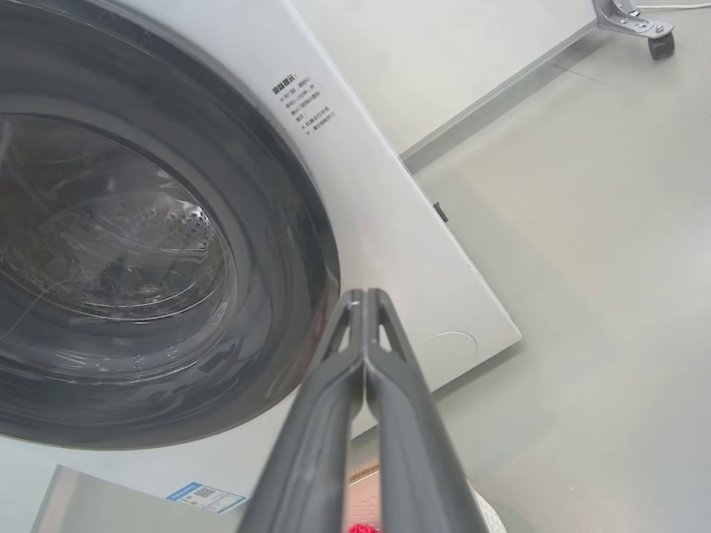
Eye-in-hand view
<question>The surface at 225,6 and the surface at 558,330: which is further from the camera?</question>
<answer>surface at 558,330</answer>
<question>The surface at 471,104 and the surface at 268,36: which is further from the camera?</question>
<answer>surface at 471,104</answer>
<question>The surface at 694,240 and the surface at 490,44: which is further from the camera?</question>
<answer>surface at 490,44</answer>
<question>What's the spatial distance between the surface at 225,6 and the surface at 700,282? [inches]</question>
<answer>24.5</answer>
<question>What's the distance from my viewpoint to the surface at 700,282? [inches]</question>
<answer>19.6</answer>
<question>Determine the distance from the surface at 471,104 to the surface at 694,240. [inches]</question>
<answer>25.7</answer>
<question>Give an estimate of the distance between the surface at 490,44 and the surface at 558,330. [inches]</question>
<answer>28.3</answer>
